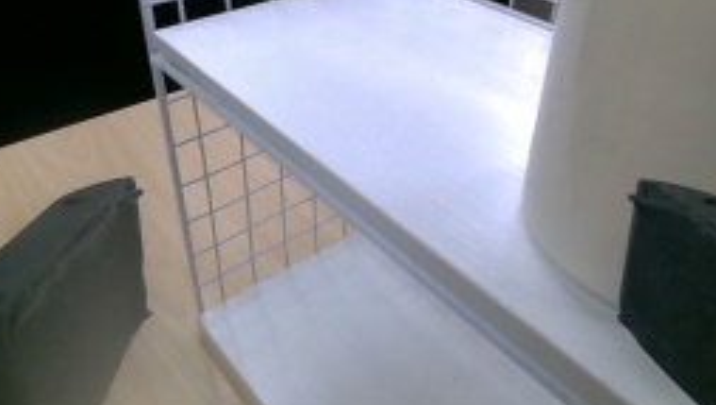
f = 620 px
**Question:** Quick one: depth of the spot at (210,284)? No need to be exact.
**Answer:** approximately 43 centimetres

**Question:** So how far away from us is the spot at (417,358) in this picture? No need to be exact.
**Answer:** approximately 37 centimetres

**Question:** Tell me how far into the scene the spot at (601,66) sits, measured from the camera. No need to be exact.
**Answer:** approximately 13 centimetres

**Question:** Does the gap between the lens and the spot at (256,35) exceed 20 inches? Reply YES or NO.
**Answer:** NO

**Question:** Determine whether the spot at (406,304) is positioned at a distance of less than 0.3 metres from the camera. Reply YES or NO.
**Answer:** NO

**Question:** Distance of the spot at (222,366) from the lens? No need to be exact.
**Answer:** approximately 38 centimetres

